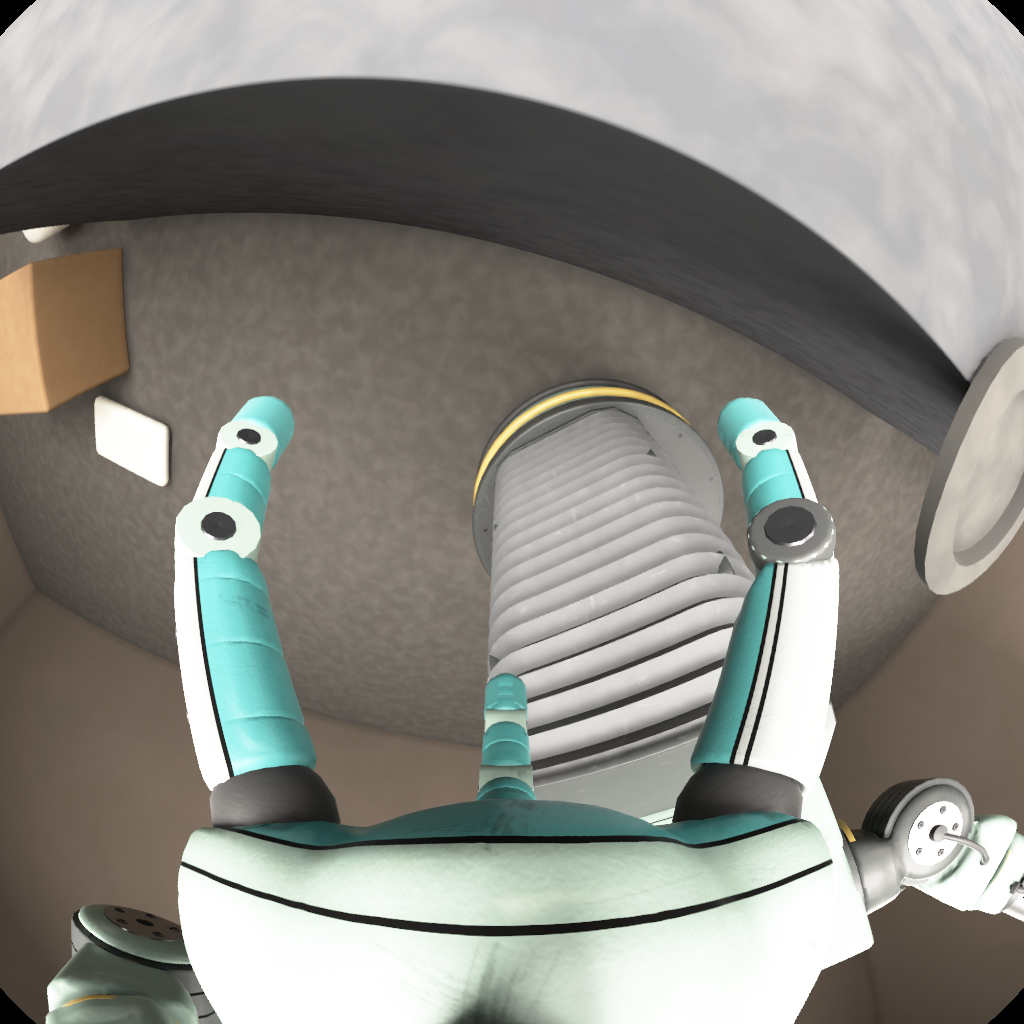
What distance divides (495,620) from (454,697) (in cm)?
129.9

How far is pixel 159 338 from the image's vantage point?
0.809 meters

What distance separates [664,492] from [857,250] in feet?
1.185

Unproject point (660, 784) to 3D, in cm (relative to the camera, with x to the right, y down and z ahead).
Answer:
(11.4, 20.9, 26.3)

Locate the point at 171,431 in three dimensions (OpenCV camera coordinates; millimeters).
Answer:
(-1019, -241, 958)

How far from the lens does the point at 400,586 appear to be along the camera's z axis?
4.138 ft

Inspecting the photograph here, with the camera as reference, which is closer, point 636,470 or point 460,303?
point 636,470

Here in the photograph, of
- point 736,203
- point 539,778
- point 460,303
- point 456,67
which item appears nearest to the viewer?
point 456,67

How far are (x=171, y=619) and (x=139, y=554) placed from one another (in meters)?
0.363

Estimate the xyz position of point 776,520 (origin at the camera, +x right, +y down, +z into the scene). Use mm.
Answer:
(50, 2, 69)

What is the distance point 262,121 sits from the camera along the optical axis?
0.395 feet

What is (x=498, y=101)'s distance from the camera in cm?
9.9

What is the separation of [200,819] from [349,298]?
77.99 inches

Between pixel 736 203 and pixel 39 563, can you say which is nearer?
pixel 736 203

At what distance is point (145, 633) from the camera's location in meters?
1.472

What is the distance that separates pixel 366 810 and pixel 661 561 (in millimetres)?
1760

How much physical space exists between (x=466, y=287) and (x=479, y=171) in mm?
670

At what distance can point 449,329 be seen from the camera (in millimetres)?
868

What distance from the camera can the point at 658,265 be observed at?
1.281 feet

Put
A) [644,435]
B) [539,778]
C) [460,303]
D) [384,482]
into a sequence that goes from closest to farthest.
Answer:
[539,778], [644,435], [460,303], [384,482]

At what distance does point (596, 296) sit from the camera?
0.831m

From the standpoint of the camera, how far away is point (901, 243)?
0.105 metres

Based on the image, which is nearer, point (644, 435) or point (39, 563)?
point (644, 435)
